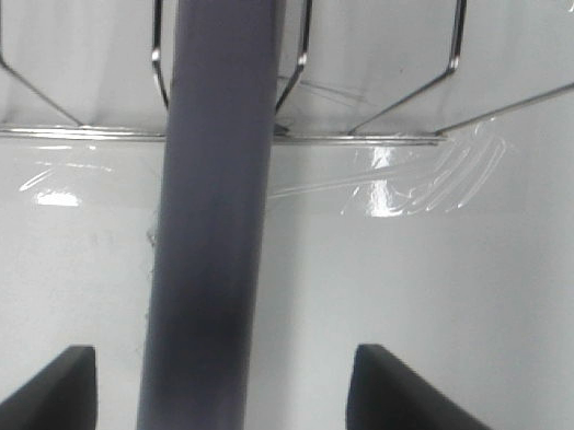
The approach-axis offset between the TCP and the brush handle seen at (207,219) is 0.042 m.
